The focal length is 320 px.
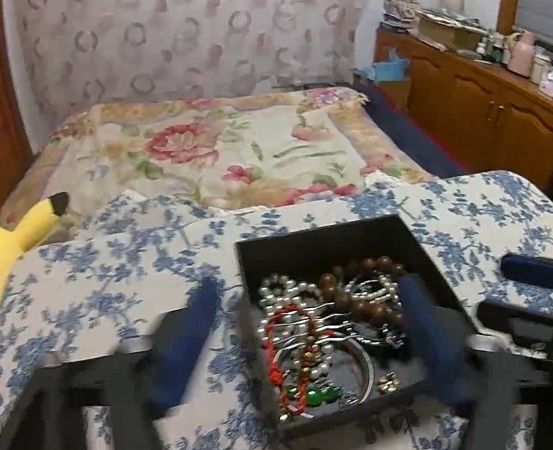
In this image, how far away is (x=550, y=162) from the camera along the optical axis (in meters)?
0.941

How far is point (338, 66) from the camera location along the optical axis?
1.988m

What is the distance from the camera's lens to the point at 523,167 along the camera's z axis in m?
1.095

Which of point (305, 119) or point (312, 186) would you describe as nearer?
point (312, 186)

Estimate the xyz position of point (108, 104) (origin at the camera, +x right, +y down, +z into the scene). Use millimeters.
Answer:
(-736, -494, 1176)

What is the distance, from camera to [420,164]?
91.9 cm

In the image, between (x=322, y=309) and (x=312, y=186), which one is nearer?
(x=322, y=309)

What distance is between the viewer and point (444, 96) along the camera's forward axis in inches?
57.80

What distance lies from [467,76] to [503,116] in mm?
309

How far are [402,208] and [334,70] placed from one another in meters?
1.989

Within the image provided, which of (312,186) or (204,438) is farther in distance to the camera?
(312,186)

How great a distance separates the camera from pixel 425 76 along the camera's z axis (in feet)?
5.127

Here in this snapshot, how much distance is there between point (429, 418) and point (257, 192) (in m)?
0.689

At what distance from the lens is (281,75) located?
6.467 ft

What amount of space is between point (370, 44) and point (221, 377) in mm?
2331

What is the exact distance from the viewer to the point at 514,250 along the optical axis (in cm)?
27.8

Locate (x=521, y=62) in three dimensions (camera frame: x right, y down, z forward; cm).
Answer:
(121.1, -79.6, 109.9)
